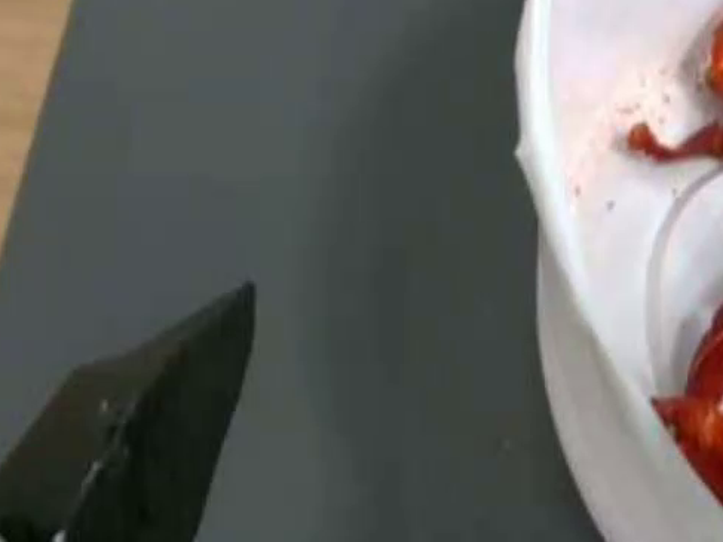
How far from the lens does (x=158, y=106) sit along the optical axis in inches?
10.91

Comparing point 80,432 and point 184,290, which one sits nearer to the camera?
point 80,432

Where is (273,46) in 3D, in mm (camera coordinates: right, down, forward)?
(-32, -64, 289)

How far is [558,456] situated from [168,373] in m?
0.15

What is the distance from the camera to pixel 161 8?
296mm

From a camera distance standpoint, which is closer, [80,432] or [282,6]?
[80,432]

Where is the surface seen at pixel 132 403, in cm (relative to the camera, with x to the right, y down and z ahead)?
(-2.8, 1.3, 9.6)

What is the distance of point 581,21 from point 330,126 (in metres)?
0.10

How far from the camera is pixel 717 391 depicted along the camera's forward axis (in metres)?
0.21

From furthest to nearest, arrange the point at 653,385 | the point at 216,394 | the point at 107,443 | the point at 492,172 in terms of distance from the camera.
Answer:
1. the point at 492,172
2. the point at 653,385
3. the point at 216,394
4. the point at 107,443

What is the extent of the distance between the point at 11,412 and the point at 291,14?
146mm

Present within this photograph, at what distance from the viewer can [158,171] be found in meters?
0.27

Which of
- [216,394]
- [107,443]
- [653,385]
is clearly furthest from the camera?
[653,385]

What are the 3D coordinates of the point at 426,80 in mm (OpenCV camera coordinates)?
(26, -55, 283)

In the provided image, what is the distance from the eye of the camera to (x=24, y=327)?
0.24 metres

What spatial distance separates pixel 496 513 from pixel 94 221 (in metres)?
0.15

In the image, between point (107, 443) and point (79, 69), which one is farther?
point (79, 69)

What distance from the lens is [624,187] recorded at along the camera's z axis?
0.829 ft

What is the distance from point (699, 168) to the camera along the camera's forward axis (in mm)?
255

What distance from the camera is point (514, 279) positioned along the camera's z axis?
0.25 meters

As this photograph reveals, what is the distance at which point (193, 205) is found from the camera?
260 mm

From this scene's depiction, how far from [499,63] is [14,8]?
0.599ft

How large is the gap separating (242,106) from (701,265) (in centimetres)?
17.0
